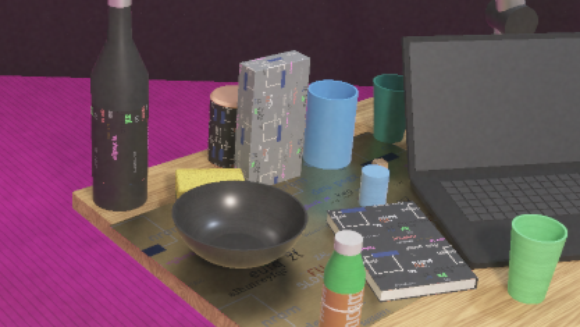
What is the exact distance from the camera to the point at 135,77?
126.6cm

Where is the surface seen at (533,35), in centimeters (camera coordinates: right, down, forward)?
(37.2, -19.6, 151.1)

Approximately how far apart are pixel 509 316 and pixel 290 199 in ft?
1.029

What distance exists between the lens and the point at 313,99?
1.456 metres

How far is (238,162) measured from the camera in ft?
4.629

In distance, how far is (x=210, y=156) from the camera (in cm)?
147.3

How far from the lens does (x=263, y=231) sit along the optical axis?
1310mm

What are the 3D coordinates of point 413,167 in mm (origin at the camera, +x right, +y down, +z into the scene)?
(183, 6, 1466)

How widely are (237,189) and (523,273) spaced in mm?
386

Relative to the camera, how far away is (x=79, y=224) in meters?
2.855

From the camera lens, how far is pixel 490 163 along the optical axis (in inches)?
58.88

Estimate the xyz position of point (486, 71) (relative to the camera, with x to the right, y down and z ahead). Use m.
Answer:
(0.296, -0.139, 1.492)

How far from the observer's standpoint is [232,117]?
142.4 centimetres

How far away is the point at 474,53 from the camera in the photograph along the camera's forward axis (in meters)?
1.487
